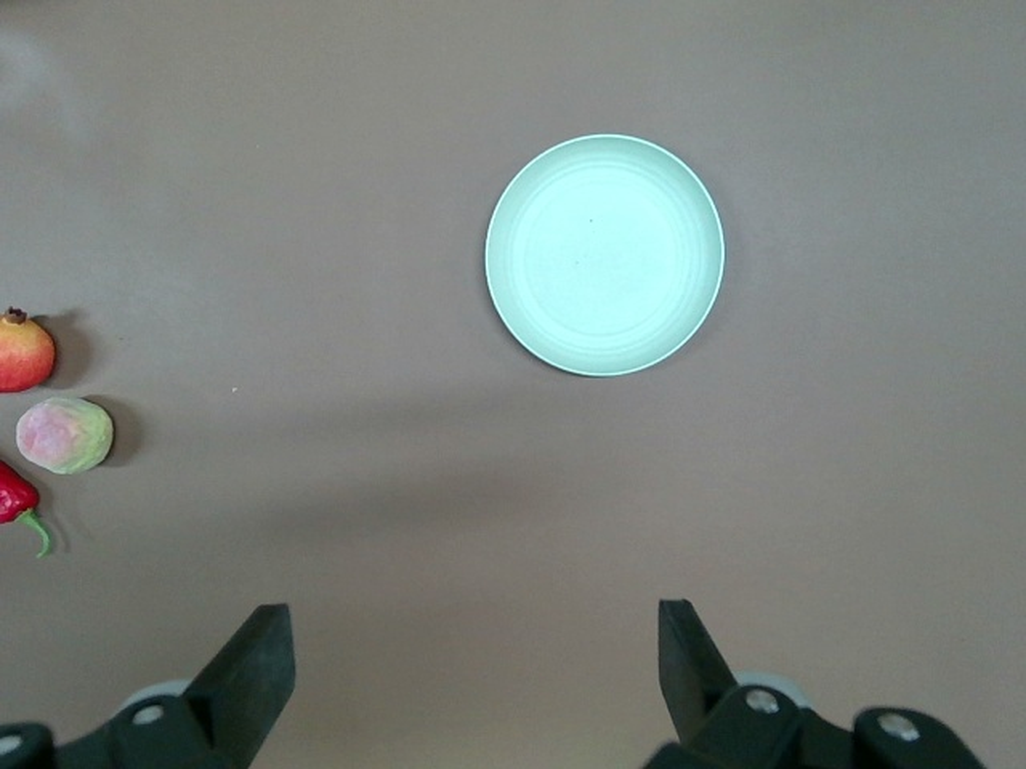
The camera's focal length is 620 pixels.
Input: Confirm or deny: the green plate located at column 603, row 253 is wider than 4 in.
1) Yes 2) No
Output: 1
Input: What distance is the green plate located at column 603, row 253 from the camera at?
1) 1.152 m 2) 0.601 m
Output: 2
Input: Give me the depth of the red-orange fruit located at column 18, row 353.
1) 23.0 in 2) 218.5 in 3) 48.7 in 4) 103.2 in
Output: 1
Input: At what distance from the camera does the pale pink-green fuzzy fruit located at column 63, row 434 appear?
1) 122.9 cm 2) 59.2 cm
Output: 2
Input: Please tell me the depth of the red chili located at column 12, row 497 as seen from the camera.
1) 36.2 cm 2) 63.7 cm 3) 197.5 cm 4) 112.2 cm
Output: 2
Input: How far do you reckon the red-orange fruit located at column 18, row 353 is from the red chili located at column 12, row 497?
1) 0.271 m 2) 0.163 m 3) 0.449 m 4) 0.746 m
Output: 2
